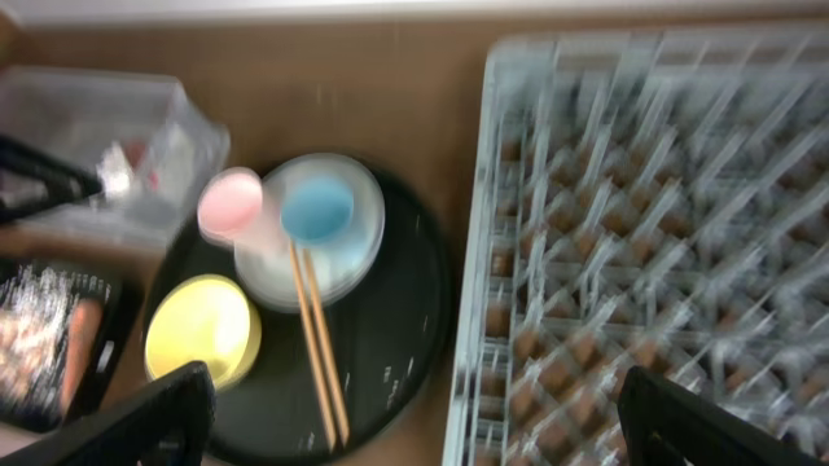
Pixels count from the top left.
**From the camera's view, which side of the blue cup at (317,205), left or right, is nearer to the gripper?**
right

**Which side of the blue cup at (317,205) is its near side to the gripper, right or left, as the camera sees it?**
right

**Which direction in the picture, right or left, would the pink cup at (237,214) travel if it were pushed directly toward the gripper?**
right

